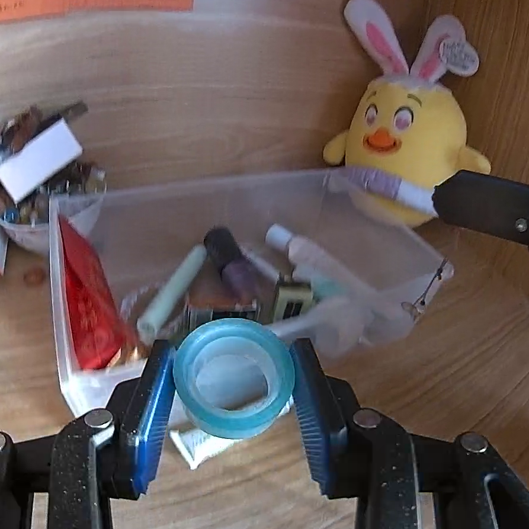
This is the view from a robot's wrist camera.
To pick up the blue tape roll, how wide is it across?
In reality, the blue tape roll is 0.039 m wide.
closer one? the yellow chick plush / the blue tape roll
The yellow chick plush and the blue tape roll differ in depth, and the closer of them is the blue tape roll.
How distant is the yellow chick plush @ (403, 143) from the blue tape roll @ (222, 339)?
The Euclidean distance from the blue tape roll @ (222, 339) to the yellow chick plush @ (403, 143) measures 0.320 m.
